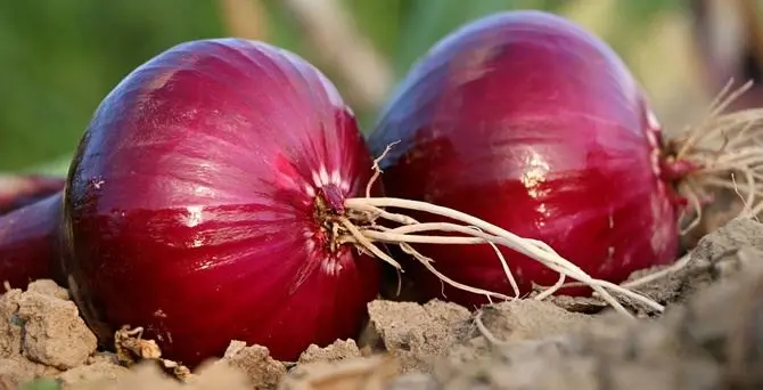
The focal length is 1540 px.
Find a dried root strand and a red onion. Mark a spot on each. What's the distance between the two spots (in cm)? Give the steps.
Dried root strand: pixel (477, 236), depth ~ 36.6 cm
Red onion: pixel (219, 205), depth ~ 34.4 cm
Gap in the image plane ~ 6.0 cm
Depth gap = 36.6 - 34.4 = 2.2 cm
Distance = sqrt(gap in the image plane**2 + depth gap**2) = sqrt(6.0**2 + 2.2**2) = 6.4 cm
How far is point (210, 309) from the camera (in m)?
0.346
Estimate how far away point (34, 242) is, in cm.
39.5
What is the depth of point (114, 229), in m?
0.344
